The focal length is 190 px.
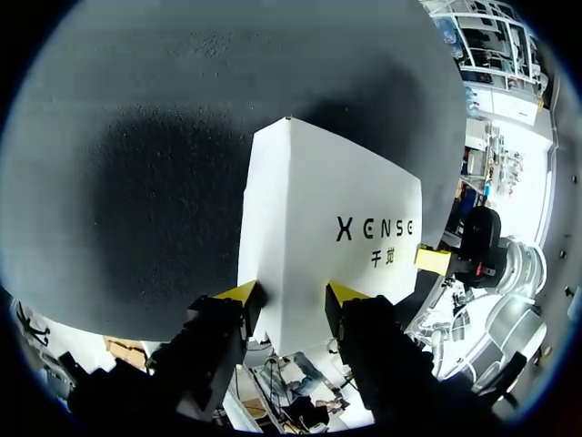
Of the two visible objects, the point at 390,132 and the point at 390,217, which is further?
the point at 390,132

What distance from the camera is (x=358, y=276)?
131 mm

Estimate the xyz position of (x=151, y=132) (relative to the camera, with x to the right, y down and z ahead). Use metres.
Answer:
(-0.089, -0.051, 0.089)

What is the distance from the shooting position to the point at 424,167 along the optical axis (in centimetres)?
27.3

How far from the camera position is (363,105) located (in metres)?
0.163

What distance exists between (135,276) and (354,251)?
0.169 metres

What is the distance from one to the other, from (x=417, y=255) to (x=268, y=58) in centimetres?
27.0

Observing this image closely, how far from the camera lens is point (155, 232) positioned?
110 mm

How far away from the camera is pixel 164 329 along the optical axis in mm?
133

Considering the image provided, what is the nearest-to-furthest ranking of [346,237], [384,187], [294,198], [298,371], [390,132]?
[294,198]
[346,237]
[384,187]
[390,132]
[298,371]

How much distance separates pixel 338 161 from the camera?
114mm

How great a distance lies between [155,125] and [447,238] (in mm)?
1975

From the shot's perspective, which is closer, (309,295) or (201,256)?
(309,295)

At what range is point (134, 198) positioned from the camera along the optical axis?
0.096m

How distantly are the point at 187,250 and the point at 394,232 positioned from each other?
0.572ft

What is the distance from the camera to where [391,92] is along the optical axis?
0.178m

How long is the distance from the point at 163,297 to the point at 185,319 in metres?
0.035

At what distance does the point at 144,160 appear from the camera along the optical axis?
9.2 cm

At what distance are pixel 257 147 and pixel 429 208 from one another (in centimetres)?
39.3

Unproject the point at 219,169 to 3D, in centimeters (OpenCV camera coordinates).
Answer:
(-5.0, -3.0, 12.2)

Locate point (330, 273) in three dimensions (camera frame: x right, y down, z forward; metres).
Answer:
(0.024, 0.037, 0.114)

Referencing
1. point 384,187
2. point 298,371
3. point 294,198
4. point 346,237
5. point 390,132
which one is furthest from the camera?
point 298,371
